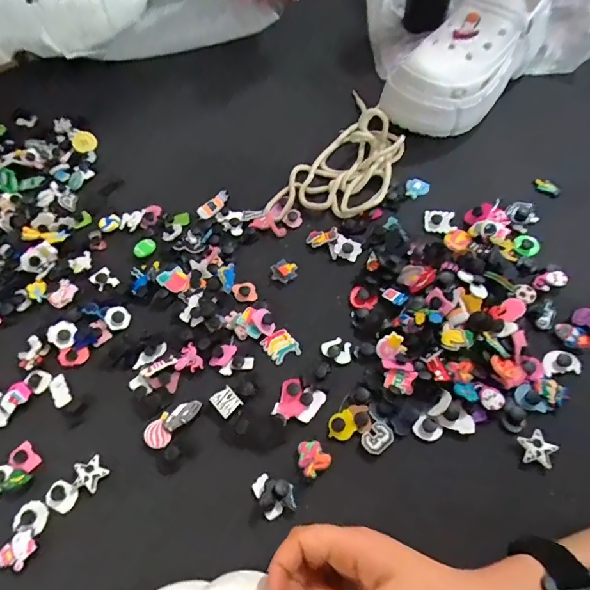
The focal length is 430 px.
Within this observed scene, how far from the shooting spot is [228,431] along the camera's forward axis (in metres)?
0.366

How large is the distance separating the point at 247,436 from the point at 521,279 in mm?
294

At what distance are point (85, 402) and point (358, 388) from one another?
0.247 meters

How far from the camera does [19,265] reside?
1.528 feet

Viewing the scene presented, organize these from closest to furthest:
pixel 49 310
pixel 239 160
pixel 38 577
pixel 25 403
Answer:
1. pixel 38 577
2. pixel 25 403
3. pixel 49 310
4. pixel 239 160

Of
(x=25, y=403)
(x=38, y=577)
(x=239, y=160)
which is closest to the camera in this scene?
(x=38, y=577)

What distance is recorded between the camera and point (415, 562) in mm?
258

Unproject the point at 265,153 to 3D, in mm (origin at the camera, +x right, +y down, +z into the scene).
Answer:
(-50, -243, 744)

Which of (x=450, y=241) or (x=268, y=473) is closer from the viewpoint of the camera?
(x=268, y=473)

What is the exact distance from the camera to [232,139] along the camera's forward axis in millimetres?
766

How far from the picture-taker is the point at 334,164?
0.525 m

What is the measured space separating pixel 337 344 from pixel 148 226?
256 millimetres

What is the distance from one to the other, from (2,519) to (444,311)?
410 millimetres

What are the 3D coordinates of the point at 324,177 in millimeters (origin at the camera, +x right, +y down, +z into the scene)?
(34, -138, 509)

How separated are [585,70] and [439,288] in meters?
0.419

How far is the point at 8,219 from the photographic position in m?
0.500

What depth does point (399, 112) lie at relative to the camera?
0.503 metres

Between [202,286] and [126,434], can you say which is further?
[202,286]

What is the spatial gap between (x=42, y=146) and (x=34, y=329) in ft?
0.914

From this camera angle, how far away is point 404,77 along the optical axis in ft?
1.540

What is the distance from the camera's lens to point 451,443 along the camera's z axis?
1.150ft

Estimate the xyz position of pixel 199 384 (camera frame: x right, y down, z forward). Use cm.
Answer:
(-8.6, 8.1, 39.0)
